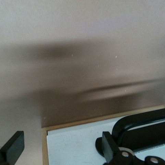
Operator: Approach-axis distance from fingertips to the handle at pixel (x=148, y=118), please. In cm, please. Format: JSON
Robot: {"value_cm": 2.8}
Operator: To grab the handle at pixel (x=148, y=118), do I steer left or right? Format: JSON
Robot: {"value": "right"}
